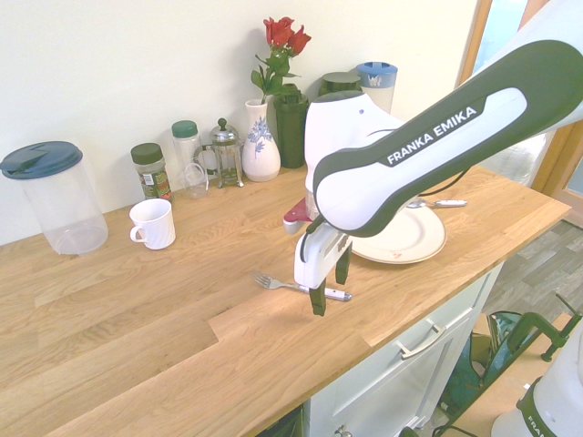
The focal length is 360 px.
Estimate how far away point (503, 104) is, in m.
0.27
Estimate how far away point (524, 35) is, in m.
0.27
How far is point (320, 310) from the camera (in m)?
0.60
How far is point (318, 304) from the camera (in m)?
0.59
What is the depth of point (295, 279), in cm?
51.1
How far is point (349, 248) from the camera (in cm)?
62.7
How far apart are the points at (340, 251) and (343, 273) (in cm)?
10.1
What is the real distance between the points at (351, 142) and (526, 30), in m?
0.21
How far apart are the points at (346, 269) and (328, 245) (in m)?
0.14
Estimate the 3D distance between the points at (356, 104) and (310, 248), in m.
0.19
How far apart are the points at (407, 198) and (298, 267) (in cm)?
21.1
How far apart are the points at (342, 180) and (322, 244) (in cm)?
15.1
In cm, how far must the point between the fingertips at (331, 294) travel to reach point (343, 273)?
4.5
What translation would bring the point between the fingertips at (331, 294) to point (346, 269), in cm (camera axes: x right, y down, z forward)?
2.9, -4.4, 0.8
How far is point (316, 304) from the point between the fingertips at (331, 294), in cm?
5.5
